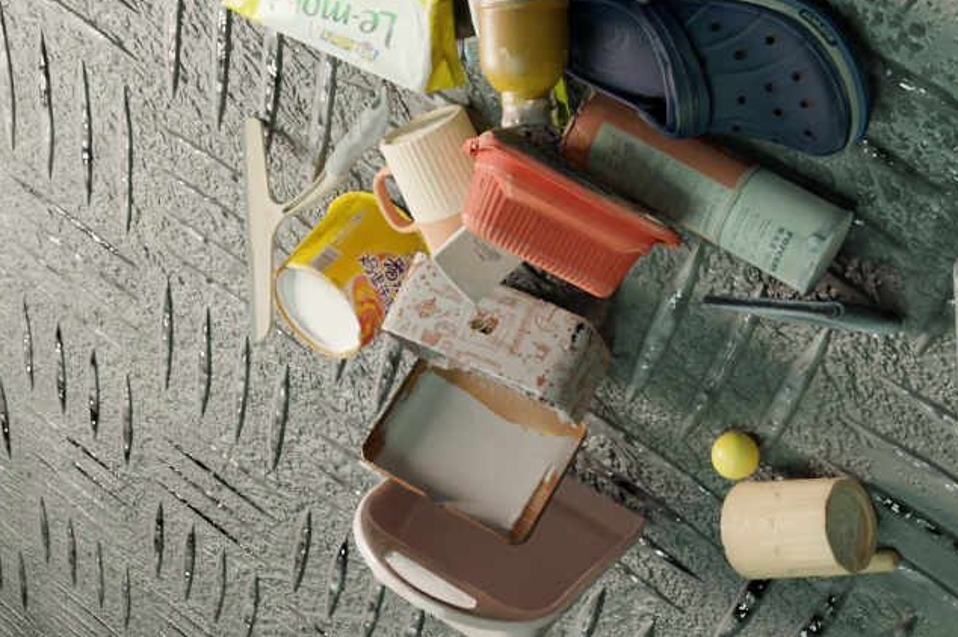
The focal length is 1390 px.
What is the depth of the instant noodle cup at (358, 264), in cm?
132.3
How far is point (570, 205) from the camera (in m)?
1.007
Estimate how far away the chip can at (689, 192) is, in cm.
103.6
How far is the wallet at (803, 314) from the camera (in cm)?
103.9
